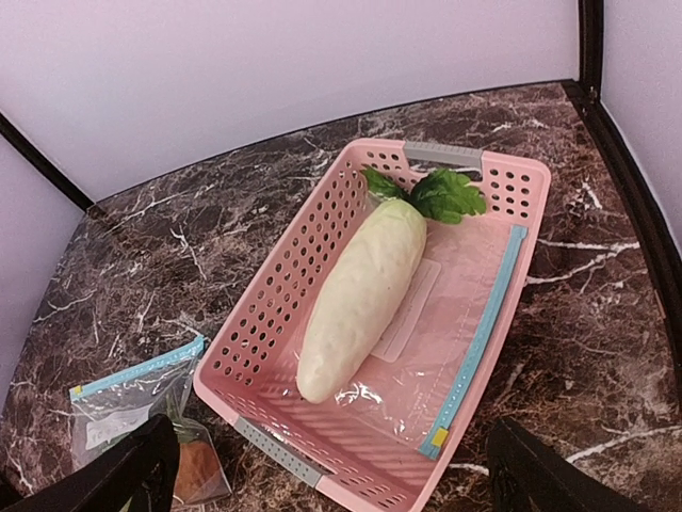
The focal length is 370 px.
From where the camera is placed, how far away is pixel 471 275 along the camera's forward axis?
0.33 m

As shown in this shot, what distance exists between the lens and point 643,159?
0.33 m

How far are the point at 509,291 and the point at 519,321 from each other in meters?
0.03

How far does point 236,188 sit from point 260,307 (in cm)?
30.2

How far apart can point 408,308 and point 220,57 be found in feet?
1.59

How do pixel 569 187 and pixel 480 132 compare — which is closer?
pixel 569 187

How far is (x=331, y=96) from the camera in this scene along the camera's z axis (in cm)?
55.8

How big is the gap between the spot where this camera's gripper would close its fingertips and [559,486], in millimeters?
61

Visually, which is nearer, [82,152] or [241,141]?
[241,141]

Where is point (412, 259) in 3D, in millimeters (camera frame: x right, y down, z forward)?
(73, 3, 319)

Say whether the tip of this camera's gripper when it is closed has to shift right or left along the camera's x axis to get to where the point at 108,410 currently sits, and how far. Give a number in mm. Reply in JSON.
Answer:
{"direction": "left", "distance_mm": 243}

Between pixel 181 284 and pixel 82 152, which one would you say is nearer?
pixel 181 284

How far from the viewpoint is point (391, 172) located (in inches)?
14.85

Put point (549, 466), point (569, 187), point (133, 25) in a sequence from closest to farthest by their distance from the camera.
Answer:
1. point (549, 466)
2. point (569, 187)
3. point (133, 25)

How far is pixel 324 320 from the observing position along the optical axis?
0.29m

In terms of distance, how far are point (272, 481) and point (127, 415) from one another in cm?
15.7

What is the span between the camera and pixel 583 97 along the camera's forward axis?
41.1cm

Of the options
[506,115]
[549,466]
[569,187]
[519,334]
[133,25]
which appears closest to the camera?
[549,466]

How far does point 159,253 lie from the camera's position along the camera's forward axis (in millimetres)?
559

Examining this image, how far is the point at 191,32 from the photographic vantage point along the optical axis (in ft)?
1.56

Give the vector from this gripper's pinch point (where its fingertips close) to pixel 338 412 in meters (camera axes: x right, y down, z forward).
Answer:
(0.006, 0.086, 0.212)

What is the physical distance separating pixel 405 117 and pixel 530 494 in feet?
1.67

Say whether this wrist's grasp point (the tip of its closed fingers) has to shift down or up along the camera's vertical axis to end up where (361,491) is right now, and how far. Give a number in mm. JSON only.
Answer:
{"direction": "down", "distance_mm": 99}

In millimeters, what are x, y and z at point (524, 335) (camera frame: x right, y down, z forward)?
(166, 67, 278)

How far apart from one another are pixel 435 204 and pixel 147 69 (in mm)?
545

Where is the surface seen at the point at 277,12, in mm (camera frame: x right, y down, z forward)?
(-77, -354, 445)

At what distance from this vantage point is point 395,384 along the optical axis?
29.7 cm
